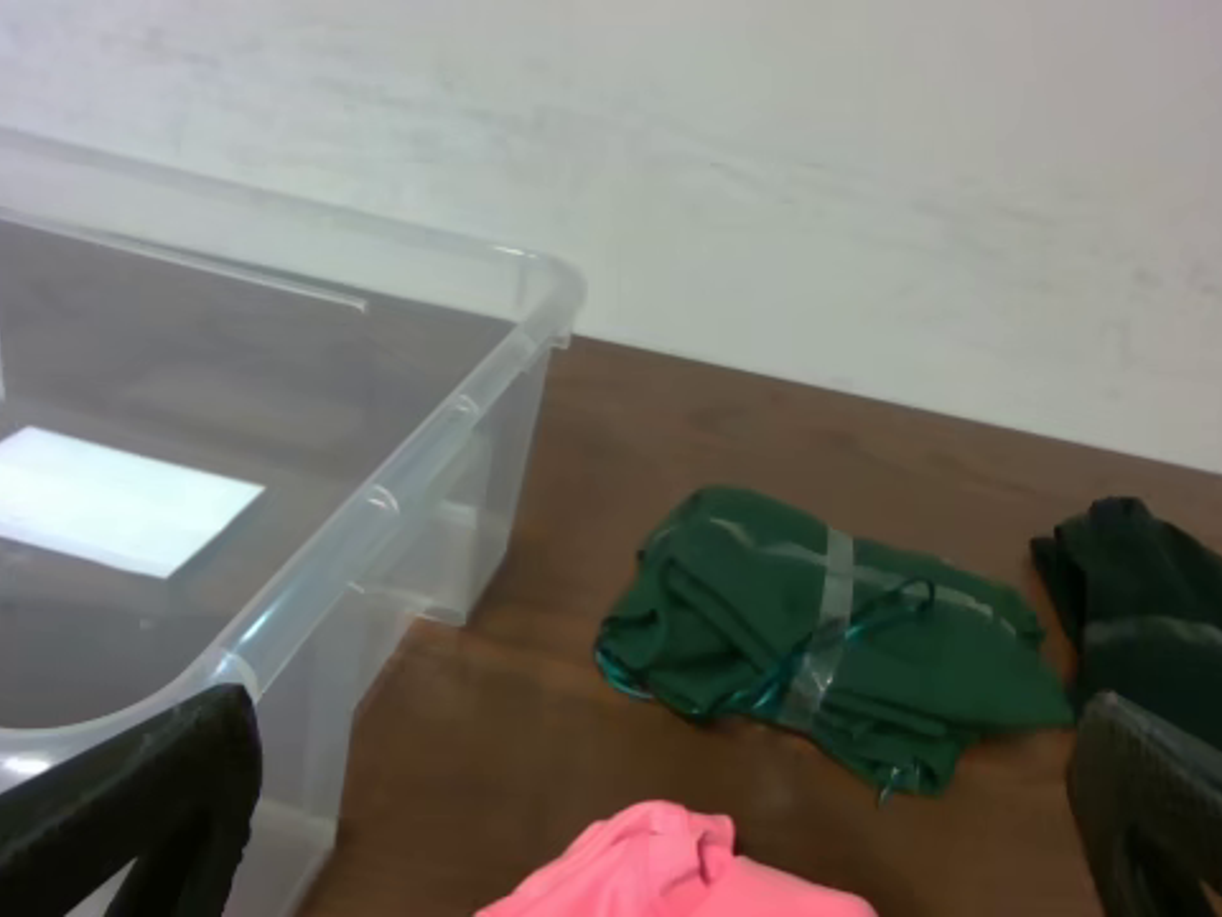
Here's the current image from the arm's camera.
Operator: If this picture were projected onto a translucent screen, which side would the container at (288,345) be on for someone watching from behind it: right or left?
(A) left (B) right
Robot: B
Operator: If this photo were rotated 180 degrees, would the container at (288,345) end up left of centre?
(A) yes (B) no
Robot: B
